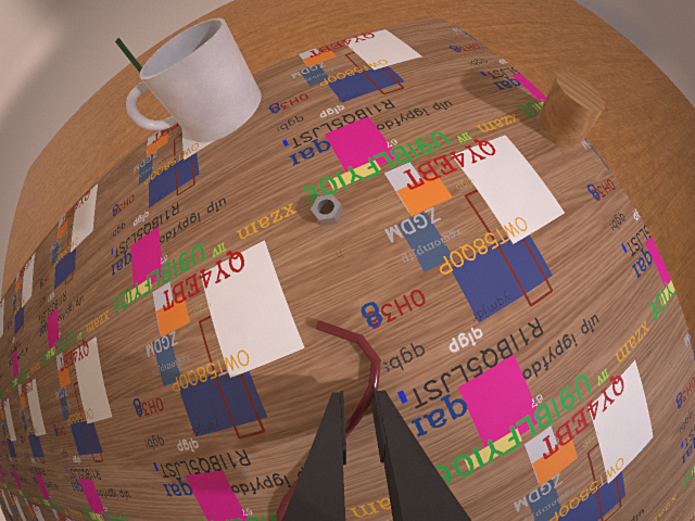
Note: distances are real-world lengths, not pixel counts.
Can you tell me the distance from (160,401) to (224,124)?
0.716ft

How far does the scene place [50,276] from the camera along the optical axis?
213 mm

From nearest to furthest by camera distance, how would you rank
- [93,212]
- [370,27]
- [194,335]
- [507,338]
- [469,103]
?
[507,338], [194,335], [469,103], [93,212], [370,27]

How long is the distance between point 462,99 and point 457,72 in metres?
0.04

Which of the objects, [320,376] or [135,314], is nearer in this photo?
[320,376]

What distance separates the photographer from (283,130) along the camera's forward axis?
202 millimetres

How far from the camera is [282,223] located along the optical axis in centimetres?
17.6

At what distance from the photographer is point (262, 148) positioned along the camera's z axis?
0.20 metres

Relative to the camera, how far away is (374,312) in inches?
5.95

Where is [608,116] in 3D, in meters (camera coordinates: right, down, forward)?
(1.805, -0.994, 1.185)

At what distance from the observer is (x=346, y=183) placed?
0.18 m

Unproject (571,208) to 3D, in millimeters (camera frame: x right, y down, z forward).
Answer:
(153, -35, 150)

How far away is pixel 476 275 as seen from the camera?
148 mm

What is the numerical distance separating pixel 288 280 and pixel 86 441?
0.868 feet

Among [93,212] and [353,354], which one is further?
[93,212]

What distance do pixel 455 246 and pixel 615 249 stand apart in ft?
0.41

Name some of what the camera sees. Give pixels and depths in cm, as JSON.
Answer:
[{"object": "nut", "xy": [325, 203], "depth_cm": 17.1}, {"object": "mug", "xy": [199, 84], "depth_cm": 15.8}, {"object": "cylinder", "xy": [569, 111], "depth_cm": 13.4}]

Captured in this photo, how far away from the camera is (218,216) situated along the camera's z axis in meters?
0.19
